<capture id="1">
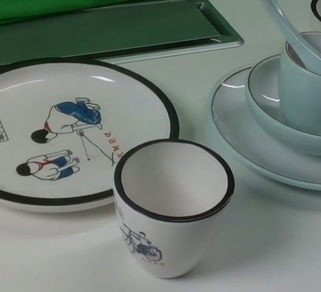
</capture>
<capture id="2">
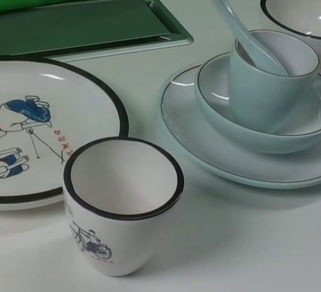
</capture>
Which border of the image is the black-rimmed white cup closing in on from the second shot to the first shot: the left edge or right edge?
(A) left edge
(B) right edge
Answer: B
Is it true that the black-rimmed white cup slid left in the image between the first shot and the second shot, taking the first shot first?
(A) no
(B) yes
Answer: B
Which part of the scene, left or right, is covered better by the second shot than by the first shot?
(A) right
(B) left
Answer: A
